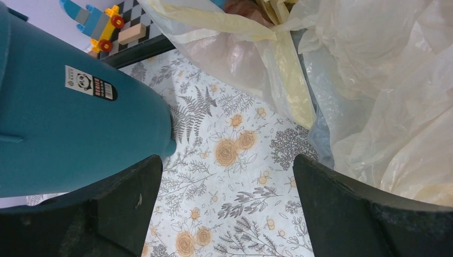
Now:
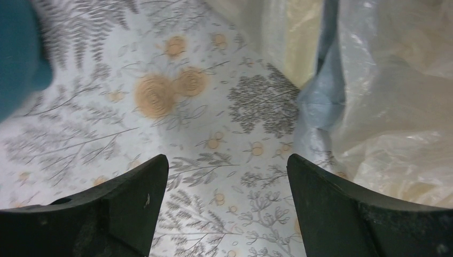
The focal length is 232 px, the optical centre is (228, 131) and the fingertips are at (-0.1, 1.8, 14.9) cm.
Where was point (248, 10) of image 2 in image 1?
[265, 91]
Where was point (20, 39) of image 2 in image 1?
[163, 129]
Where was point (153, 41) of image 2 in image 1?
[224, 119]
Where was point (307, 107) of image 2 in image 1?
[314, 141]
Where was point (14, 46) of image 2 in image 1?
[160, 132]
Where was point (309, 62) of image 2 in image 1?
[309, 112]
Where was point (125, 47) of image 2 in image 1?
[210, 125]
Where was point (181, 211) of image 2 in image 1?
[244, 235]
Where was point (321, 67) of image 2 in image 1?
[316, 112]
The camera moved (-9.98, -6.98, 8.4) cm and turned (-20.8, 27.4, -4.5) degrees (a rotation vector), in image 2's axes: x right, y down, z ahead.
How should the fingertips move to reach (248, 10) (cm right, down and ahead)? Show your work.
In image 1: (265, 91)
Lens distortion: small
Without the rotation = (265, 91) rotated by (20.8, -27.4, 4.5) degrees = (155, -13)
Parallax in x = 155 − 248 = -93 px
Pixels from centre = 155 − 228 = -73 px
Depth = (focal length × move right − pixels from centre × move ahead) / parallax = (232 × (-9.98) − (-73) × 8.4) / (-93) = (-2315.36 − (-613.2)) / (-93) = -1702.16 / (-93) = 18.3 cm
Right of the camera = (x − centre x) × depth / focal length = (248 − 228) × 18.3 / 232 = 1.6 cm
Down from the camera = (y − centre y) × depth / focal length = (10 − 131) × 18.3 / 232 = -9.5 cm
From the fingertips = (right, down, depth) − fingertips = (1.6, -9.5, 18.3) − (-0.1, 1.8, 14.9) = (1.7, -11.3, 3.4) cm
Is that point where the fingertips would close? no
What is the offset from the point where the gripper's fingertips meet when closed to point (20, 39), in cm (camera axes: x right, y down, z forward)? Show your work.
In image 1: (163, 129)
Lens distortion: small
Without the rotation = (163, 129) rotated by (20.8, -27.4, 4.5) degrees = (-1, 9)
Parallax in y = 9 − 39 = -30 px
Pixels from centre = 9 − 131 = -122 px
Depth = (focal length × move down − pixels from centre × move ahead) / parallax = (232 × (-6.98) − (-122) × 8.4) / (-30) = (-1619.36 − (-1024.8)) / (-30) = -594.56 / (-30) = 19.8 cm
Right of the camera ≈ -18.0 cm
Down from the camera ≈ -7.9 cm
From the fingertips = (right, down, depth) − fingertips = (-18.0, -7.9, 19.8) − (-0.1, 1.8, 14.9) = (-17.9, -9.7, 4.9) cm
Is that point where the fingertips would close? no
